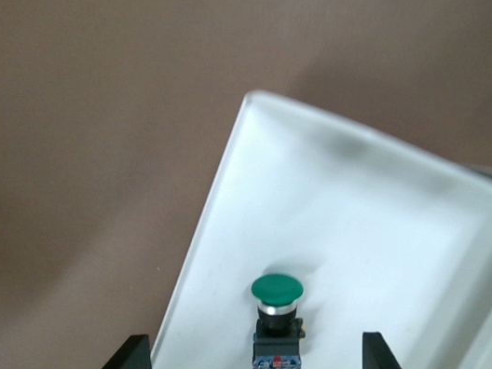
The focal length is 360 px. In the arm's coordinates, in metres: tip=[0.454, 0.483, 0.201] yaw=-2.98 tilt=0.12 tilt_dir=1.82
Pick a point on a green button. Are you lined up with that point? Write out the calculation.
Green button: at (276, 290)
Spot straight below the gripper: (262, 249)
Gap right in the image ~ 0.010 m
Gap up in the image ~ -0.023 m
Image right, in the arm's axes = (cos(yaw), sin(yaw)) = (cos(-2.98), sin(-2.98)) = (-0.987, -0.161)
Image up, in the arm's axes = (-sin(yaw), cos(yaw)) = (0.161, -0.987)
Move = gap right * image right + gap up * image up = 0.010 * (-0.987, -0.161) + (-0.023) * (0.161, -0.987) = (-0.014, 0.021) m
Goal = tip + move = (0.454, 0.483) + (-0.014, 0.021) = (0.440, 0.504) m
Distance to move = sqrt((-0.014)**2 + 0.021**2) = 0.025 m
Lined up (within 0.02 m)? 0.025 >= 0.02, so no
